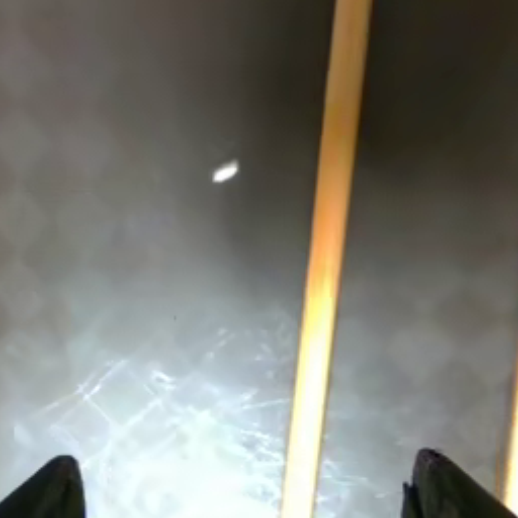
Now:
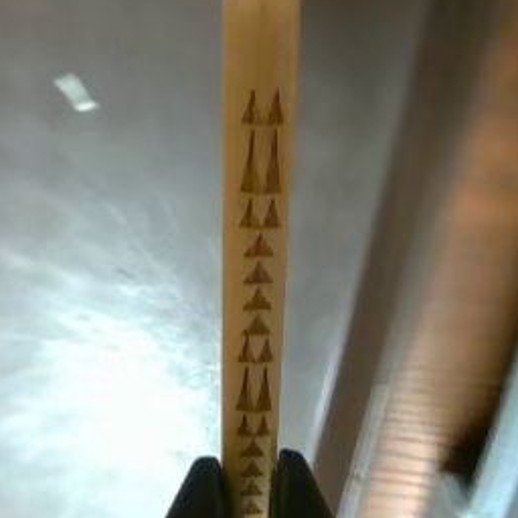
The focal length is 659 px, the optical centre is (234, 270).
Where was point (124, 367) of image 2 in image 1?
[252, 481]
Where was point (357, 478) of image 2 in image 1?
out of view
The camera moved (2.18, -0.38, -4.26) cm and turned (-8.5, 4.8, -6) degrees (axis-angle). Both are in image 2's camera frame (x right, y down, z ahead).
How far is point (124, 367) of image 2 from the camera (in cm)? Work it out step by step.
Match in image 1: (252, 481)
Lens distortion: small
Corrected for the turn = (252, 481) rotated by (8.5, -4.8, 6) degrees = (181, 376)
Disparity in x = 181 - 124 = 57 px
Pixels from centre = 181 - 234 = -53 px
Depth = (focal length * move right - pixels from centre * move ahead) / disparity = (659 * 2.18 - (-53) * (-4.26)) / 57 = (1436.62 - 225.78) / 57 = 1210.84 / 57 = 21.2 cm
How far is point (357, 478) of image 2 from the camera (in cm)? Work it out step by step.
Match in image 1: out of view, so can't triangulate
Depth ≈ 21.7 cm
